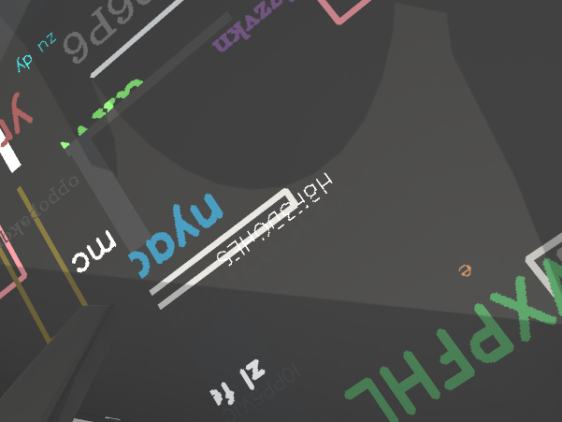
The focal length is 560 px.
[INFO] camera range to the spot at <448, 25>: 0.129 m
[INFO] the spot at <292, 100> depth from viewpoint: 0.138 m
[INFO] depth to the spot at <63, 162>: 0.154 m
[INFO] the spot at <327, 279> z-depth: 0.132 m
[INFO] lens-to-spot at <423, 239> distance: 0.127 m
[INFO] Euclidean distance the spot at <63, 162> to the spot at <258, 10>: 0.067 m
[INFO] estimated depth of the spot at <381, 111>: 0.132 m
